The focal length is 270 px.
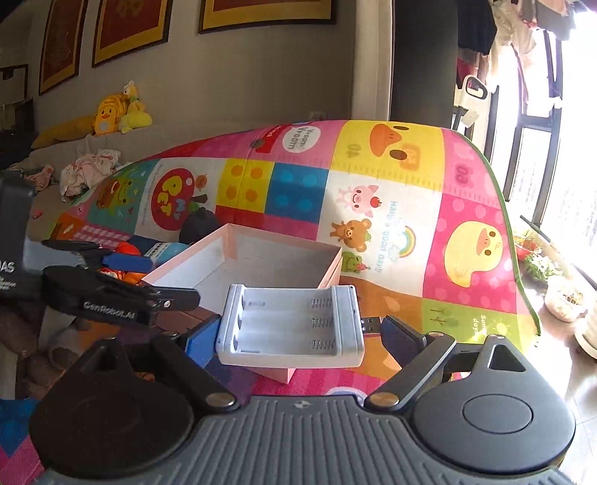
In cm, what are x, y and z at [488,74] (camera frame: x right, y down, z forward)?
(142.6, -134.7, 143.8)

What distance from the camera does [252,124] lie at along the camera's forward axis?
1.162 metres

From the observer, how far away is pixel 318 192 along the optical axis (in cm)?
47.1

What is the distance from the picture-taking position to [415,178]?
437 mm

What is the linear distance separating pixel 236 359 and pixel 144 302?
87 mm

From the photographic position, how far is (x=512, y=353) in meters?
0.068

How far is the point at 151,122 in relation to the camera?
1.199 meters

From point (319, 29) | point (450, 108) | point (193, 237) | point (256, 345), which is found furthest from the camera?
point (319, 29)

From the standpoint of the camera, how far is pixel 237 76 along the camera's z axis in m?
1.148

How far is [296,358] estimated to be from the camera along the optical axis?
114 millimetres

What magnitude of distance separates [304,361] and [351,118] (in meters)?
0.673

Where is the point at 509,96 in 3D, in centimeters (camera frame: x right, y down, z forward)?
(198.2, -147.3, 178.3)

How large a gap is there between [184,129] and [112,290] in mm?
1220

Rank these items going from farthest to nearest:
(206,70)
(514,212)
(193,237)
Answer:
(514,212) > (206,70) > (193,237)

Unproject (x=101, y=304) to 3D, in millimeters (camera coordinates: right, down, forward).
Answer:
(-124, 33, 138)

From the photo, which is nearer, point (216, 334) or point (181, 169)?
point (216, 334)

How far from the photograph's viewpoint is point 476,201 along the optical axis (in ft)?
1.359

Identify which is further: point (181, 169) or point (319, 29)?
point (319, 29)

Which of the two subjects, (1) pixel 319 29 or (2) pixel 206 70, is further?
(2) pixel 206 70

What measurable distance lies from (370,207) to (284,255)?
16.5cm

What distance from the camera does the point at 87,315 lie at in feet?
0.432

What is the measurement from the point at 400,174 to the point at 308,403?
0.452m

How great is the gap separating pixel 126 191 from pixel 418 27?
40.36 inches
